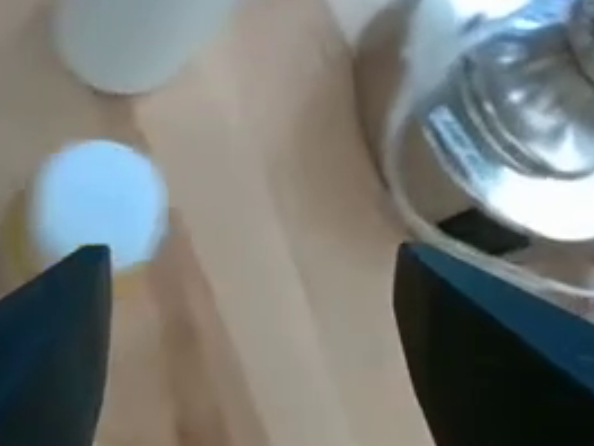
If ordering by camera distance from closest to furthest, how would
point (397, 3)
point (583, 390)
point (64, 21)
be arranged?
point (583, 390) → point (64, 21) → point (397, 3)

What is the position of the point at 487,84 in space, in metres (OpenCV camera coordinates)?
(0.070, -0.052, 0.280)

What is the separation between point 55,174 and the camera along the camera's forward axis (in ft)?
0.454

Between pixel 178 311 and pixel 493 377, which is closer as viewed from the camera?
pixel 493 377

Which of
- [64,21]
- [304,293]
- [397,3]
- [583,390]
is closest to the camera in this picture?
[583,390]

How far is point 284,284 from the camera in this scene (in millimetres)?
269

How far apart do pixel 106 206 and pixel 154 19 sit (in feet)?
0.291

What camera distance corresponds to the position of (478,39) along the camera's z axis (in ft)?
0.932

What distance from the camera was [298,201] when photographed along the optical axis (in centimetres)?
28.0

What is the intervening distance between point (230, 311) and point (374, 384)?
0.199ft

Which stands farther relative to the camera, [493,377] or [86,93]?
[86,93]

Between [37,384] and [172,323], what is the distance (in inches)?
7.03

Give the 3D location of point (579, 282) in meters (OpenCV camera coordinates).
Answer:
(0.107, 0.022, 0.300)

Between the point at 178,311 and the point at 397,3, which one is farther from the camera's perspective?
the point at 397,3

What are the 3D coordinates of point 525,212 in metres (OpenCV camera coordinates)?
(0.083, -0.004, 0.283)

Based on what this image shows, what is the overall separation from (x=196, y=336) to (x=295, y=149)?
83 mm

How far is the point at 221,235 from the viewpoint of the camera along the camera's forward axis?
262mm

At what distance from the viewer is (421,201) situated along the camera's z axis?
288 millimetres

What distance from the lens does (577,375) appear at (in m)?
0.072

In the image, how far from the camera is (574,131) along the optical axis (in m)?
0.285

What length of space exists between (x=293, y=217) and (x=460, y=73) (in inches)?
3.27

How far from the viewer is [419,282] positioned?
10.1 centimetres
